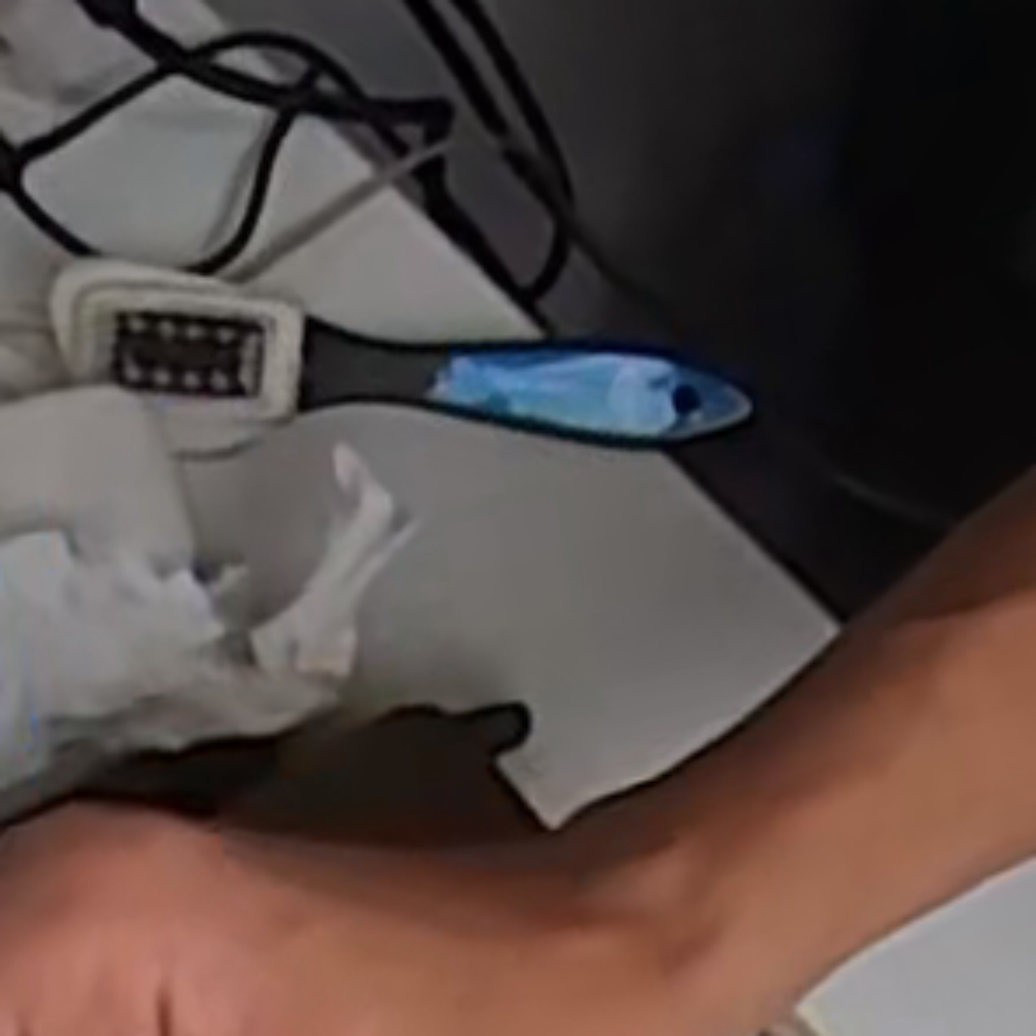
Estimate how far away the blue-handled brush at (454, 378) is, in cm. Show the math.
Opposite edges: (53, 323), (749, 420)
Real span across the view ≈ 14.9 cm
Apparent span = sqrt((749 - 53)^2 + (420 - 323)^2) = 703 px
Focal length ≈ 2600 px
Depth = focal length * real span / apparent span = 2600 * 14.9 / 703 = 55.1 cm
